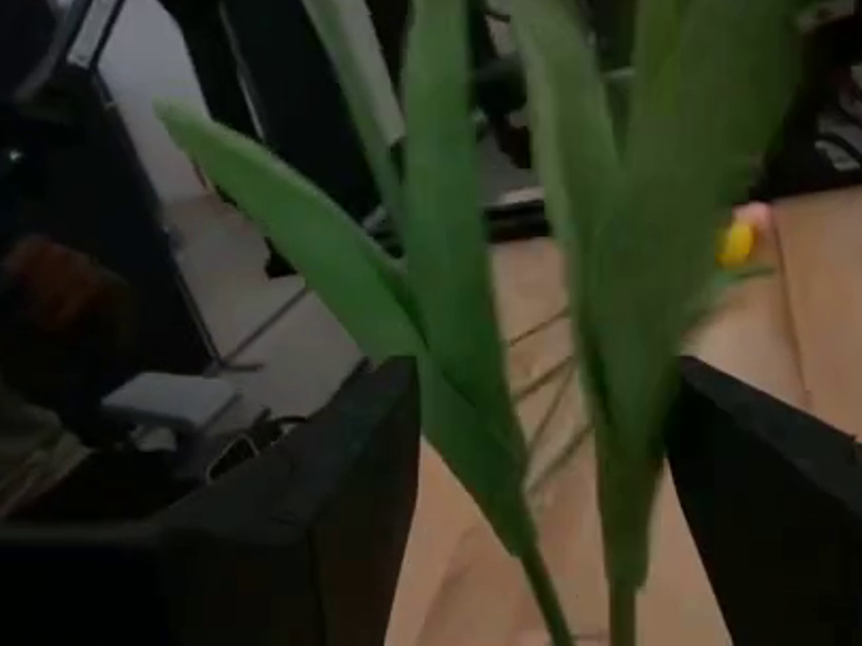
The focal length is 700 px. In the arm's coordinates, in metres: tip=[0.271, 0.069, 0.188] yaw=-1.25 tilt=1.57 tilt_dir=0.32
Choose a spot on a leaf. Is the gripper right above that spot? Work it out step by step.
Leaf: at (340, 261)
Going straight down, the gripper lands: below the image
Error right in the image ≈ -0.032 m
Error up in the image ≈ 0.022 m
Image right, in the arm's axes = (cos(yaw), sin(yaw)) = (cos(-1.25), sin(-1.25)) = (0.315, -0.949)
Image up, in the arm's axes = (-sin(yaw), cos(yaw)) = (0.949, 0.315)
Move = error right * image right + error up * image up = -0.032 * (0.315, -0.949) + 0.022 * (0.949, 0.315) = (0.011, 0.037) m
Target = tip + move = (0.271, 0.069) + (0.011, 0.037) = (0.282, 0.106) m
Length of the move = sqrt(0.011^2 + 0.037^2) = 0.039 m
Lined up (within 0.02 m)? 0.039 >= 0.02, so no
